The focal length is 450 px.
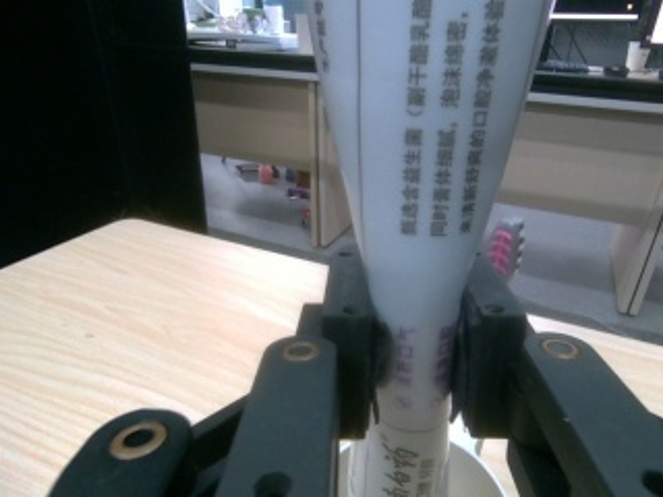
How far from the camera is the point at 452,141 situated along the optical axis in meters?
0.055

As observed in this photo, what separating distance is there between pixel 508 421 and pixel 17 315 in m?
0.480

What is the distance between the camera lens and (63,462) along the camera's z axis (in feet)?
0.964

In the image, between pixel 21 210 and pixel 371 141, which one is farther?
pixel 21 210

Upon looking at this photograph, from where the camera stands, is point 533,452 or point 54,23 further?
point 54,23

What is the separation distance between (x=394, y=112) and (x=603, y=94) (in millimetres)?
977

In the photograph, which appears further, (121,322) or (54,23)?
(54,23)

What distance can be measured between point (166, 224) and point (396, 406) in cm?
153.3

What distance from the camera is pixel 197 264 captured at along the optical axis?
517 mm

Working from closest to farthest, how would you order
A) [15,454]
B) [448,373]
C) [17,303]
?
1. [448,373]
2. [15,454]
3. [17,303]

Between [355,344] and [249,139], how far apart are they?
1796 mm

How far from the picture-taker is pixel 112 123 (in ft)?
4.421

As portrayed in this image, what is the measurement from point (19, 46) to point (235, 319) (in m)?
1.194

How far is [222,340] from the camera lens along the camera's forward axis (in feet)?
1.300

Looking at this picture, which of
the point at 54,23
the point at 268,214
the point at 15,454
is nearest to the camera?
the point at 15,454

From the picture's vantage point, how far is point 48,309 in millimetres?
441

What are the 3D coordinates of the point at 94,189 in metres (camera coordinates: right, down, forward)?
(-0.716, -0.180, 1.417)

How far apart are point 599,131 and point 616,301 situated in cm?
62.2

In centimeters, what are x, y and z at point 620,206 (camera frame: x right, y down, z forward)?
(87.0, -12.8, 128.9)

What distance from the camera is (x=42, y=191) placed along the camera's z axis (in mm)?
1311

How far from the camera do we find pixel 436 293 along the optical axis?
0.232ft

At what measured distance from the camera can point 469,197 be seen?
0.060 metres

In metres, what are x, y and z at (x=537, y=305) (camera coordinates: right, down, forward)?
(0.701, 0.193, 1.481)
